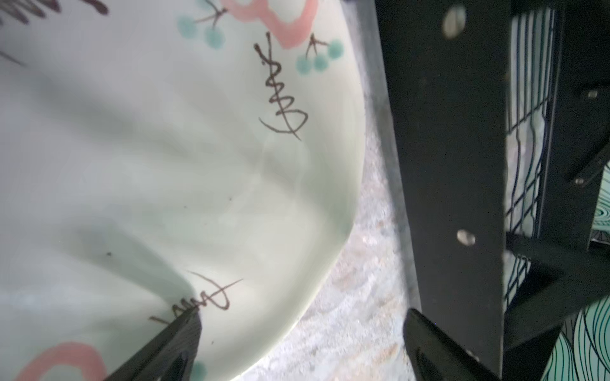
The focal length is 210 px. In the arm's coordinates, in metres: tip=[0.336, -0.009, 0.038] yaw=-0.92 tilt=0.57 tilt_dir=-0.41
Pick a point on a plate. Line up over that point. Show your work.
Plate: pixel (183, 114)
Spot straight below the gripper: (269, 277)
Offset right in the picture ≈ -0.035 m
Offset up in the picture ≈ 0.082 m
Picture right, in the arm's axes = (cos(yaw), sin(yaw)) = (cos(-0.92), sin(-0.92)) = (0.606, -0.796)
Picture up, in the arm's axes = (-sin(yaw), cos(yaw)) = (0.796, 0.606)
Move = offset right × picture right + offset up × picture up = -0.035 × (0.606, -0.796) + 0.082 × (0.796, 0.606) = (0.044, 0.078) m
Target = tip + move = (0.336, -0.009) + (0.044, 0.078) = (0.380, 0.069) m
Length of the move = √(0.044² + 0.078²) = 0.090 m
Lined up before the move (within 0.02 m)? 0.090 ≥ 0.02, so no
